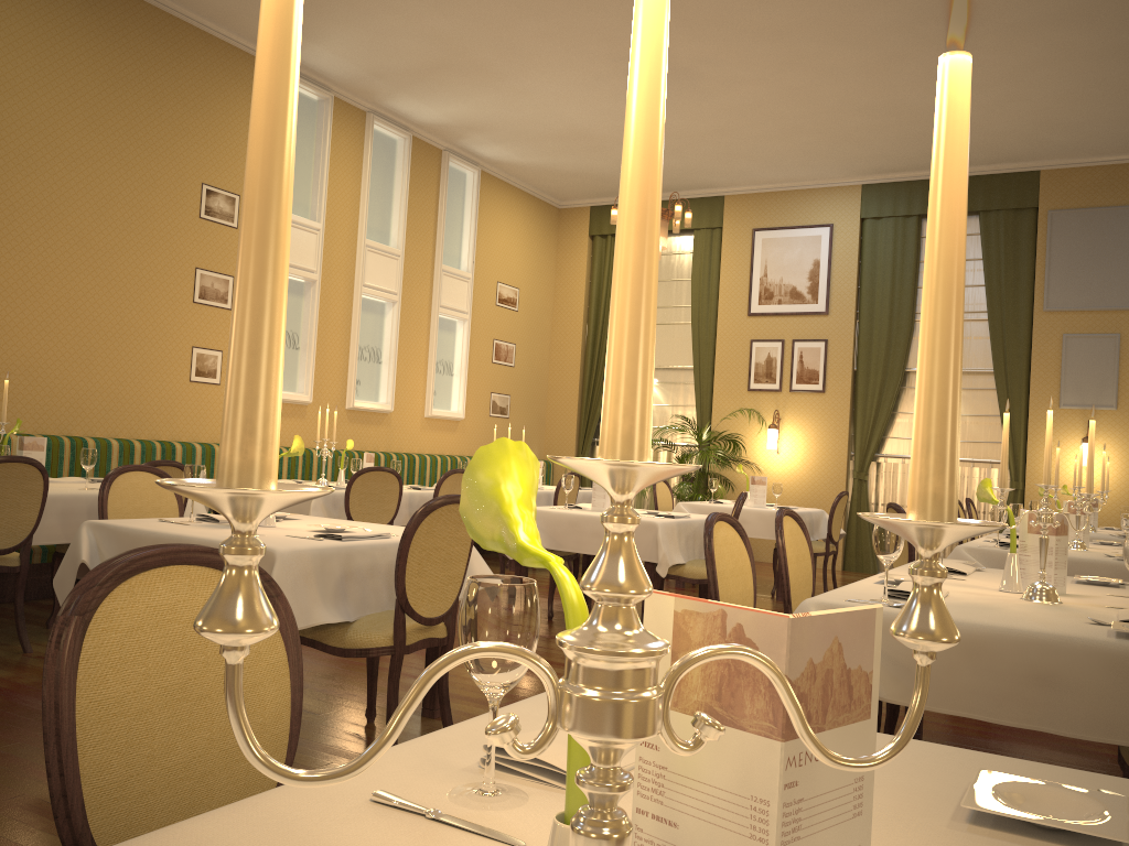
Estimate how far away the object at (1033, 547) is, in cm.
326.4
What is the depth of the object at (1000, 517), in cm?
540.3
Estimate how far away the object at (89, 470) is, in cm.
544.8
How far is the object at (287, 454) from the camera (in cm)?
392.4
